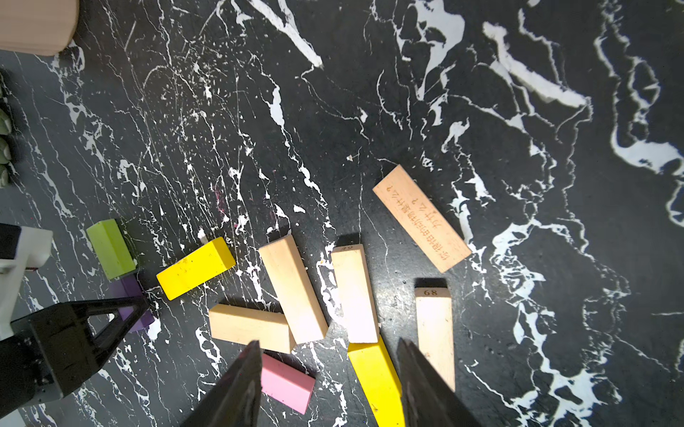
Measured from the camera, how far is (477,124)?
15.9 cm

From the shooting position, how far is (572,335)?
6.57 inches

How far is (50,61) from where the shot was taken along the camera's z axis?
262mm

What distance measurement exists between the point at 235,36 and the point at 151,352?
35.5cm

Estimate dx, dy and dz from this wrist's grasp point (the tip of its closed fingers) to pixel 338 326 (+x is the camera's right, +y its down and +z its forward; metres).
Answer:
(0.006, 0.044, 0.125)

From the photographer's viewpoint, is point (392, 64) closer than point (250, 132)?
Yes

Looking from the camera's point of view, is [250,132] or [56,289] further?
[56,289]

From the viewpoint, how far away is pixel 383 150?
18.0 cm

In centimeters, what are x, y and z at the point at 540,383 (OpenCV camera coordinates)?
(15.7, 11.7, 17.9)

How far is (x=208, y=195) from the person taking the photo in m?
0.234

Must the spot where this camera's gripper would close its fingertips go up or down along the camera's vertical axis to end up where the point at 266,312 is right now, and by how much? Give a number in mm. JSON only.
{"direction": "down", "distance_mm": 38}

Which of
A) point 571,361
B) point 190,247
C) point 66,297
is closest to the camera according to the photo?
point 571,361

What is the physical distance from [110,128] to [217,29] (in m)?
0.163

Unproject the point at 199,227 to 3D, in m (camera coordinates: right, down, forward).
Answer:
(-0.136, 0.011, 0.245)

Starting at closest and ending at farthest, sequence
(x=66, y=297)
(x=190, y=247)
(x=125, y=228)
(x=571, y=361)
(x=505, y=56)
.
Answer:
1. (x=505, y=56)
2. (x=571, y=361)
3. (x=190, y=247)
4. (x=125, y=228)
5. (x=66, y=297)

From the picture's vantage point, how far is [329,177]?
0.642 ft

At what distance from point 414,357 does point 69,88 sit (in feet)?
1.324

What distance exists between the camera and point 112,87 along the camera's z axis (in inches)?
9.61

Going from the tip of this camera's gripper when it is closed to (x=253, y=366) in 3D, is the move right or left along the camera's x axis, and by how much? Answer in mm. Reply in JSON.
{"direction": "left", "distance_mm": 27}

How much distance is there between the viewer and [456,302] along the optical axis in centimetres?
18.5

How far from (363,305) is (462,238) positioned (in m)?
0.089

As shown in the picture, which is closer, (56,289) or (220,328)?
(220,328)

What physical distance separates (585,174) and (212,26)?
29.1 cm

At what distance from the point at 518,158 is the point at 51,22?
408mm

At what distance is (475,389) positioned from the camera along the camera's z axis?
0.194 meters

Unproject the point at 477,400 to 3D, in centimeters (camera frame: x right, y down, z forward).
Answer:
(11.9, 14.0, 19.5)

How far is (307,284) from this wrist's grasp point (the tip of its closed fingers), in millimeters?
117
